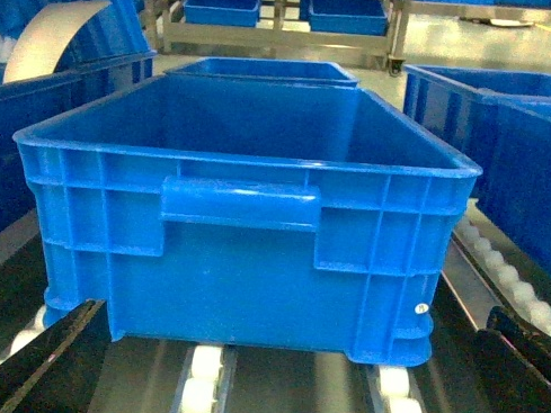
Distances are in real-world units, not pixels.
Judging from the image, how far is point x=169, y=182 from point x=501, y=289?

The distance is about 43.0 cm.

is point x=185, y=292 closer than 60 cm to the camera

yes

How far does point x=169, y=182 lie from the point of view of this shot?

29.3 cm from the camera.

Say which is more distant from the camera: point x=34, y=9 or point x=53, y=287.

That's point x=34, y=9.

